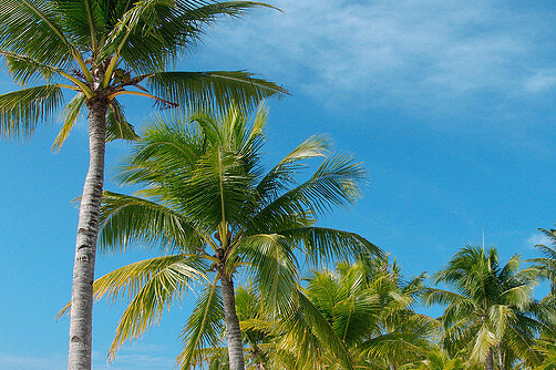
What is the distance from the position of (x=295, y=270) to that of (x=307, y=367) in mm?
3375

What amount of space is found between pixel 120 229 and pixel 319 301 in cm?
483

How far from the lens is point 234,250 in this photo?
1123 cm

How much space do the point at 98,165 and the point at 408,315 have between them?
18636 millimetres

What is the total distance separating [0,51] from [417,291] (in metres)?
20.4

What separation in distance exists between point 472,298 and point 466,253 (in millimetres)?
1754

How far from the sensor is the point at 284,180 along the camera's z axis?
1188 cm

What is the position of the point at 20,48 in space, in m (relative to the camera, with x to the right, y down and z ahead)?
(-3.14, -1.67, 9.51)

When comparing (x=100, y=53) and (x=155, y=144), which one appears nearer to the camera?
(x=100, y=53)

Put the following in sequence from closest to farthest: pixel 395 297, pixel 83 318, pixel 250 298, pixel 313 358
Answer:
pixel 83 318 < pixel 313 358 < pixel 250 298 < pixel 395 297

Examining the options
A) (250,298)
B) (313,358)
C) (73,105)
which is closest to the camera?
(73,105)

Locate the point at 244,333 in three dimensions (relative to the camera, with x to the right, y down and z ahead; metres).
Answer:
(-0.92, 4.21, 20.06)

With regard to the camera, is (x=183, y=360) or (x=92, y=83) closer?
(x=92, y=83)

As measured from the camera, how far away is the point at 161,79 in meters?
10.0

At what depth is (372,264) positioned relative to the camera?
1978 centimetres

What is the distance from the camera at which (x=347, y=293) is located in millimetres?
14181

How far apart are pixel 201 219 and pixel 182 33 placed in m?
2.81

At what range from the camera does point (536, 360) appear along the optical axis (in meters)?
26.4

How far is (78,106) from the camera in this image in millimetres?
10067

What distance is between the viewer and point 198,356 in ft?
39.6

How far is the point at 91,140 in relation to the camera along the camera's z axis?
8.93 m

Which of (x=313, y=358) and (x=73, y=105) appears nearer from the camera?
(x=73, y=105)

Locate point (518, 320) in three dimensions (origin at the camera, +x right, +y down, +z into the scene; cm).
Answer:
(945, 532, 2668)
